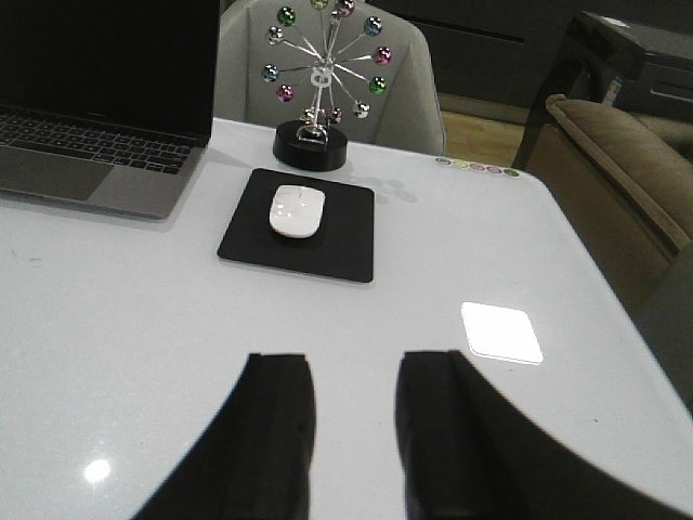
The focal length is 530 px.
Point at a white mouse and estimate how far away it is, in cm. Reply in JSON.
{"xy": [295, 209], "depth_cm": 59.9}
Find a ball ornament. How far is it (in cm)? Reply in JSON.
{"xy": [323, 81], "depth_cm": 69.1}
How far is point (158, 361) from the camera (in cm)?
42.4
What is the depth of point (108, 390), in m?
0.40
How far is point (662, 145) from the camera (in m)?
1.30
